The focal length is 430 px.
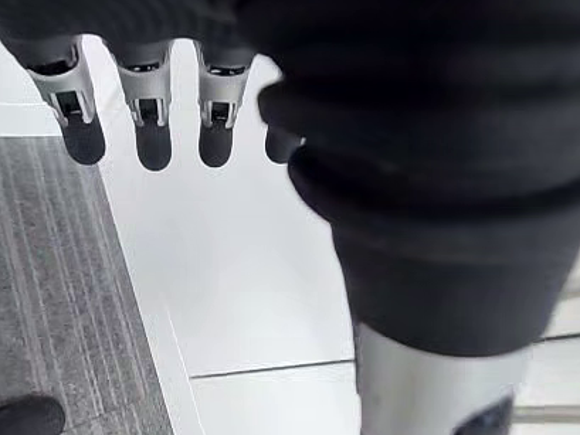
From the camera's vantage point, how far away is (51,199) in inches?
23.11

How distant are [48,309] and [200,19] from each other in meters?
0.607

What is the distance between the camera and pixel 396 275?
6.5 cm

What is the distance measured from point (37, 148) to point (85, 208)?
0.113m

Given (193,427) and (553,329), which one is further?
(193,427)

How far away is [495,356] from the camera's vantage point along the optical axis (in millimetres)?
66

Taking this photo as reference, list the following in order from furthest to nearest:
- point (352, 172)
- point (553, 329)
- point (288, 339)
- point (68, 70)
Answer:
1. point (288, 339)
2. point (553, 329)
3. point (68, 70)
4. point (352, 172)

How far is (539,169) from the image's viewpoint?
53 mm

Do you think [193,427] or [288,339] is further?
[193,427]

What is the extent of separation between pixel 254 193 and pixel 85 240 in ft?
0.992

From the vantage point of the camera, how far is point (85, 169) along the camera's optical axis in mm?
625

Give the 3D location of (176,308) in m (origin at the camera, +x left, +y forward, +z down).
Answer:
(0.157, 0.586, 0.124)

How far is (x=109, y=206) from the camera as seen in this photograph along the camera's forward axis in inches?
25.06

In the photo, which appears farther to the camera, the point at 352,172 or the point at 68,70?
the point at 68,70

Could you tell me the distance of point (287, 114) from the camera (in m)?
0.062

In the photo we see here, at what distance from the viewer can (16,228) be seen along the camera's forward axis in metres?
0.553

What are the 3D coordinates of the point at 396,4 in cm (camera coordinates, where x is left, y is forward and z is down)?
(-1.1, 4.6, -2.3)

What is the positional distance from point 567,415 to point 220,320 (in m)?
0.356

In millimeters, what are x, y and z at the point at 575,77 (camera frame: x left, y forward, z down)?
(-29, 46, -14)

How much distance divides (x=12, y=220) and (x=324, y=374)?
454 millimetres

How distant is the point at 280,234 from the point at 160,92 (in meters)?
0.305

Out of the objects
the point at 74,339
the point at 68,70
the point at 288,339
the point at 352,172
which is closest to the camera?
the point at 352,172

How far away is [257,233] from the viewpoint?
47.2cm
